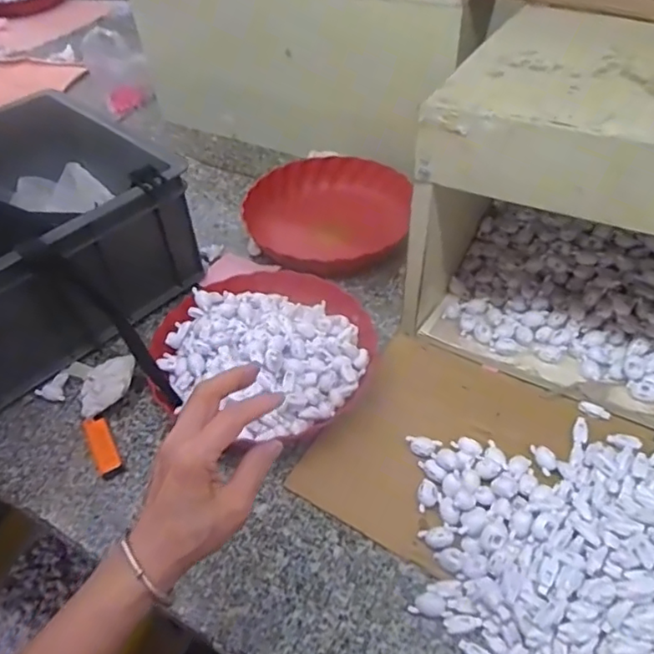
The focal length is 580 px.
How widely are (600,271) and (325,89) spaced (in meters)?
0.486

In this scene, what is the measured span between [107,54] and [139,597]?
110.6 cm

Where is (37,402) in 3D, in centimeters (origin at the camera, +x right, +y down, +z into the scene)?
(-33.1, 8.6, 65.7)

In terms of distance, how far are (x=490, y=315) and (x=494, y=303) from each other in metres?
0.023

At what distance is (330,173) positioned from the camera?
90.2 centimetres

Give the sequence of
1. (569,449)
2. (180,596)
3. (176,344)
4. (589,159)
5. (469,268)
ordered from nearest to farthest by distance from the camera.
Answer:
(589,159) < (180,596) < (569,449) < (176,344) < (469,268)

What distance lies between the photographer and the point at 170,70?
1.061 meters

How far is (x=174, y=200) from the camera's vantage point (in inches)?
26.83

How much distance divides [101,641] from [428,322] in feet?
1.525

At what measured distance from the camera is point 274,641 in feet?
1.570

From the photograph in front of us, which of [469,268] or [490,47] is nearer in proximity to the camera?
[490,47]

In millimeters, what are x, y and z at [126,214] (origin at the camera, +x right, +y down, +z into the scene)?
(-223, -126, 639)

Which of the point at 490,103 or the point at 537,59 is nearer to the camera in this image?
the point at 490,103

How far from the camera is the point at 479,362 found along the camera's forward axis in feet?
2.154

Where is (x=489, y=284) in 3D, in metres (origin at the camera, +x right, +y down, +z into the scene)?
(0.200, -0.053, 0.720)

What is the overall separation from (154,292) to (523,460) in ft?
1.572

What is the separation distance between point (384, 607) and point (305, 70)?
0.750m

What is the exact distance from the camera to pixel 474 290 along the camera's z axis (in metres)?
0.723

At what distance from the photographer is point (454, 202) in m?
0.665

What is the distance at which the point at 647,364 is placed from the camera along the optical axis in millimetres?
603

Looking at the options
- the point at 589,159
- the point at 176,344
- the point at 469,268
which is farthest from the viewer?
the point at 469,268

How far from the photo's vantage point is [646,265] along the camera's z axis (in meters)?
0.650

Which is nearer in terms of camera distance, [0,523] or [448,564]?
[448,564]
